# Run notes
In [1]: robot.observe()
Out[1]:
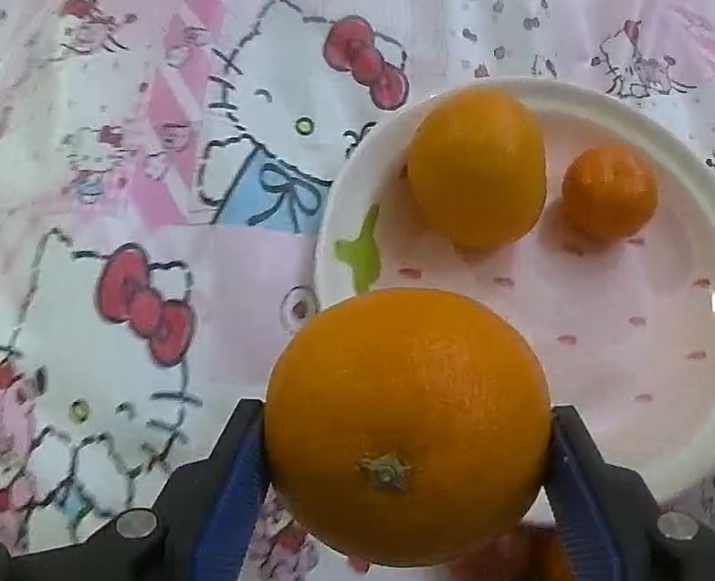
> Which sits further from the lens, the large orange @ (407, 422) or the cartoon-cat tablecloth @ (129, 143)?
The cartoon-cat tablecloth.
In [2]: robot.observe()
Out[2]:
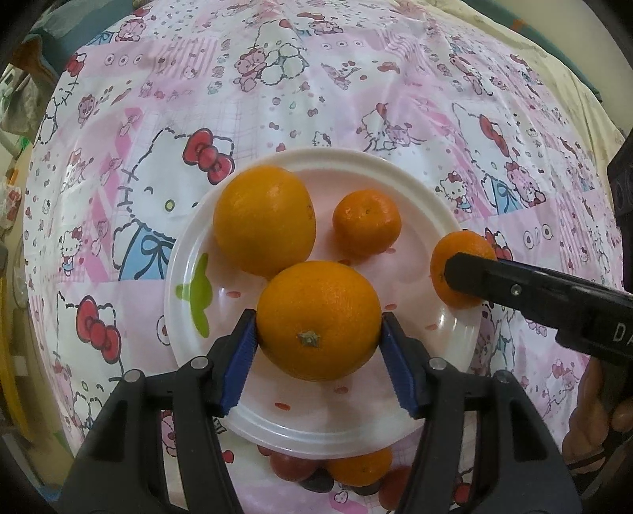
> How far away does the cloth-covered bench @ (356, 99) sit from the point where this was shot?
8.2 inches.
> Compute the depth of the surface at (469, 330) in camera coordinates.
5.2 inches.
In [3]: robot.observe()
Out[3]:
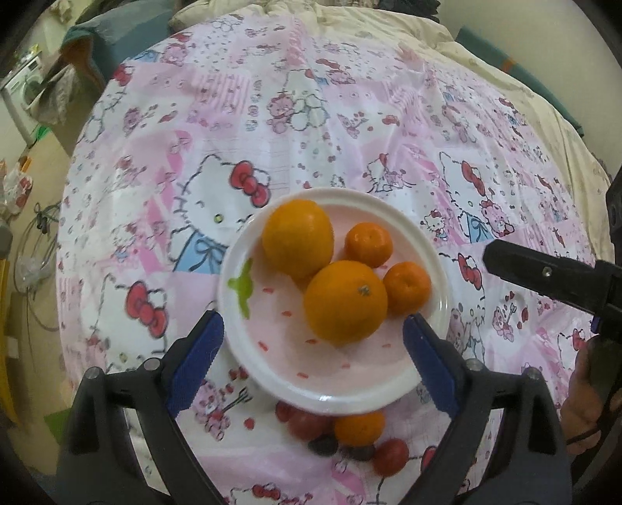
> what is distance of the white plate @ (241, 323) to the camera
6.7 inches.
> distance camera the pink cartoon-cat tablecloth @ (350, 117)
12.3 inches.
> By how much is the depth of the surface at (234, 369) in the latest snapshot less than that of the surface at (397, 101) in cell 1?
3.7 inches.
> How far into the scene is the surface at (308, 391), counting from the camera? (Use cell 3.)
6.0 inches.
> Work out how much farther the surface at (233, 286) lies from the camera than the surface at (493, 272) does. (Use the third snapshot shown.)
3.1 inches.
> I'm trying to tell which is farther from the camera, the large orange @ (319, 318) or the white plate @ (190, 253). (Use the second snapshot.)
The white plate.
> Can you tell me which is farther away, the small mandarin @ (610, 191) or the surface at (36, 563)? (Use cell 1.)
The small mandarin @ (610, 191).
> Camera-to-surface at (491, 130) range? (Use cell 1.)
7.8 inches.
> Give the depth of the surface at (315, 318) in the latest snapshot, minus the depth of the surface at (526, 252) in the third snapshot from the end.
-3.0 inches.
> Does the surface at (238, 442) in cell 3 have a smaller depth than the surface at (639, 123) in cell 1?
Yep.
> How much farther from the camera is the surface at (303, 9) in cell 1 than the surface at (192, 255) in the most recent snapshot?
3.2 inches.
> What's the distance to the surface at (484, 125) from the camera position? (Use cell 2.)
8.3 inches.
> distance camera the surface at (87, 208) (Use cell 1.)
8.1 inches.
